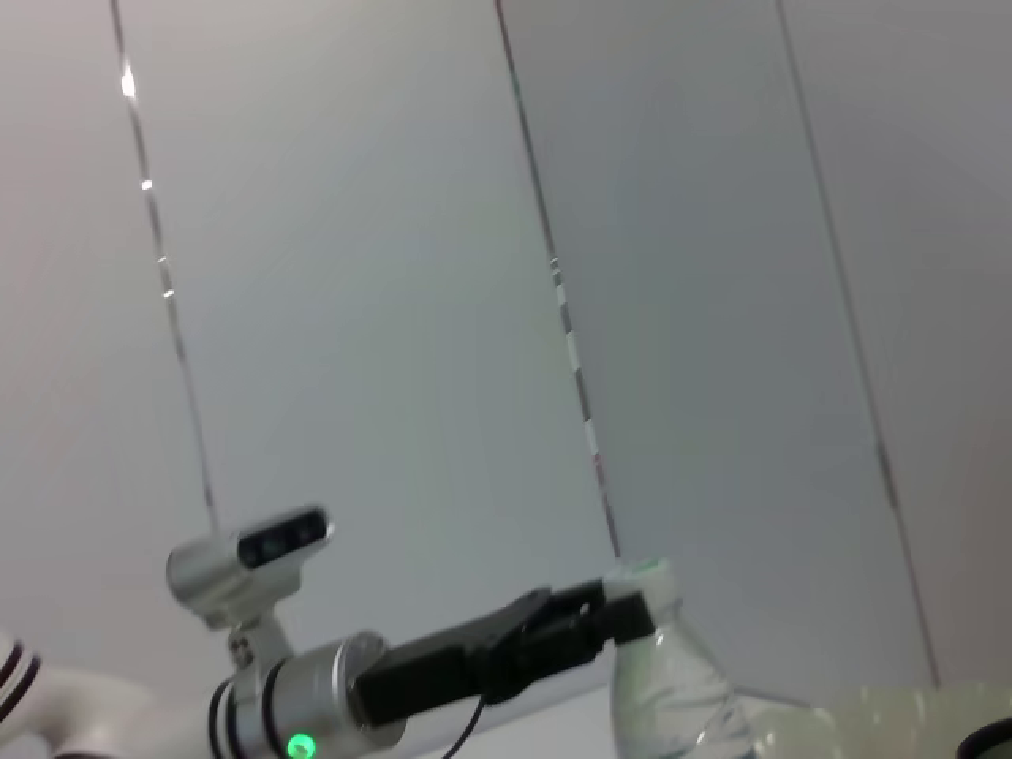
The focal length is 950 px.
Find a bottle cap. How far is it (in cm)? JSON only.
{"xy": [652, 576], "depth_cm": 44.6}
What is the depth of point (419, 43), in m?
1.032
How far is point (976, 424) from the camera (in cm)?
62.1
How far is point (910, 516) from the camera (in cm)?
68.1
